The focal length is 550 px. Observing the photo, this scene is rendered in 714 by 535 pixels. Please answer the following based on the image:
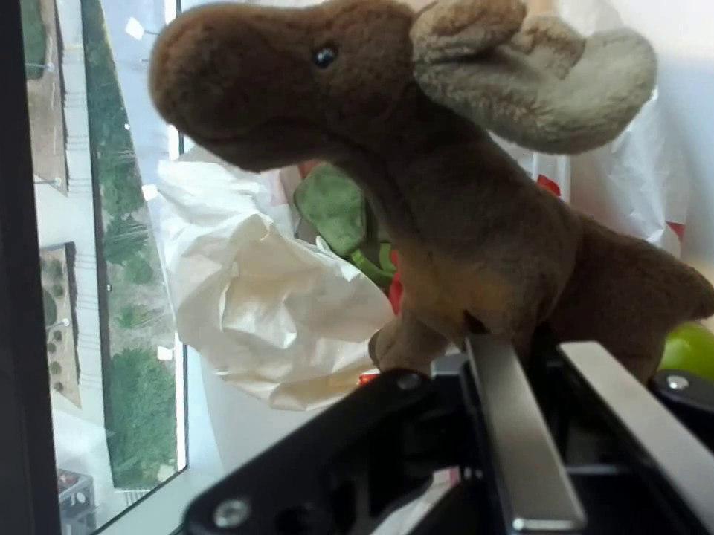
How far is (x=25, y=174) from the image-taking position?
955 mm

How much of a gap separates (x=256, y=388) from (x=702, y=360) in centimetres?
31.6

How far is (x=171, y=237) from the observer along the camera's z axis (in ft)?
1.33

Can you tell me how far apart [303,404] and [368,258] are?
12.7cm

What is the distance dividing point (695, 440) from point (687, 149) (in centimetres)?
33.9

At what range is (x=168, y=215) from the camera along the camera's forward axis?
41.4cm

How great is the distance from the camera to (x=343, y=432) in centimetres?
9.9

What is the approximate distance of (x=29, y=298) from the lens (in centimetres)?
99.8

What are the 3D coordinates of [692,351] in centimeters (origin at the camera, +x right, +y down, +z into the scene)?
(21.9, 5.5, 33.9)

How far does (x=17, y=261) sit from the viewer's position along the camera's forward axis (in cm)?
96.8

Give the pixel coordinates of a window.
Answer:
(129, 296)

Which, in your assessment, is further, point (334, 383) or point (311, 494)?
point (334, 383)

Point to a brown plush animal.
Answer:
(464,201)

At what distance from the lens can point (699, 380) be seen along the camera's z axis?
115mm

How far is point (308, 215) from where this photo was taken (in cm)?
43.7

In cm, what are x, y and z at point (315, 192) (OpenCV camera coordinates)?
(-3.2, -5.9, 43.3)

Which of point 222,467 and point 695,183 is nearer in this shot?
point 695,183

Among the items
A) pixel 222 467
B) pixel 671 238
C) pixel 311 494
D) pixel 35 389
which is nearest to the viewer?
pixel 311 494

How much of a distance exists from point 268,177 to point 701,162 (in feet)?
1.04
